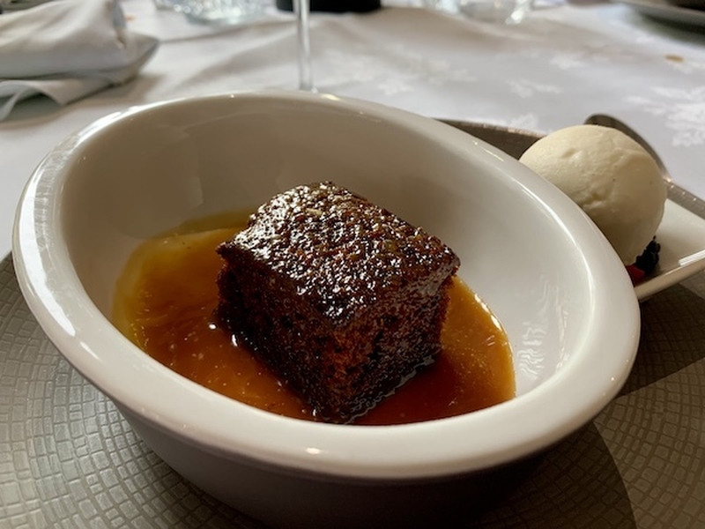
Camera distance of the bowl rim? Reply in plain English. Approximately 23.3 cm.
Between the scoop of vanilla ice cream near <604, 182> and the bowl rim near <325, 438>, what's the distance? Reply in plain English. Straight line: 17.5 cm.
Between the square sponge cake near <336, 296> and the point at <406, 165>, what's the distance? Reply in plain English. About 9.6 cm apart.
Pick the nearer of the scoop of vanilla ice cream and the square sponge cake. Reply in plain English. The square sponge cake, by the look of it.
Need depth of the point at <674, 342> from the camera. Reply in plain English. It's 33.5 cm away.
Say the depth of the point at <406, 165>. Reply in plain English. I'd estimate 37.5 cm.
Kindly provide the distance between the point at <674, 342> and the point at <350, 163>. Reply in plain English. Looks like 13.0 cm.
